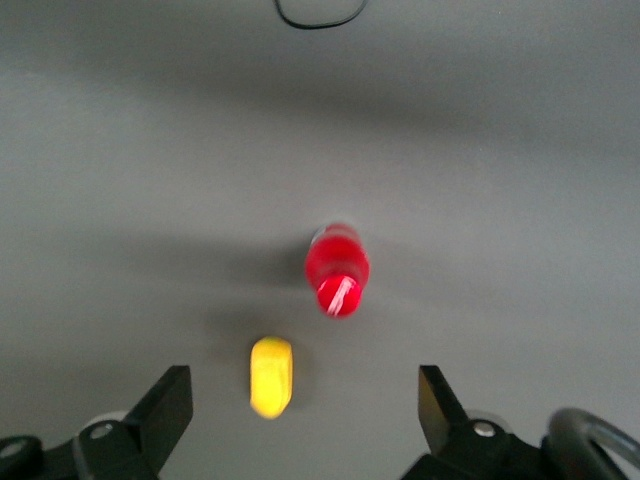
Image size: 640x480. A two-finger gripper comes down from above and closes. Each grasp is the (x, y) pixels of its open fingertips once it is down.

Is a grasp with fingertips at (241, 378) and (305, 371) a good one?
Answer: Yes

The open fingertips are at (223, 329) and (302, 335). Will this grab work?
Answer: No

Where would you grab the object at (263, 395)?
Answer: [[245, 371], [301, 371]]

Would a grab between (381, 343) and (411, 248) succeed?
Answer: No

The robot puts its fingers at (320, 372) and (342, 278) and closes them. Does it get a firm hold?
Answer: No

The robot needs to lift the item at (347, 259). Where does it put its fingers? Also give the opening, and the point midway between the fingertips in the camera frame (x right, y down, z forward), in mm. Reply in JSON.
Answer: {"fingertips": [[295, 281], [374, 264]], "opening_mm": 54, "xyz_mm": [7, 22, 259]}

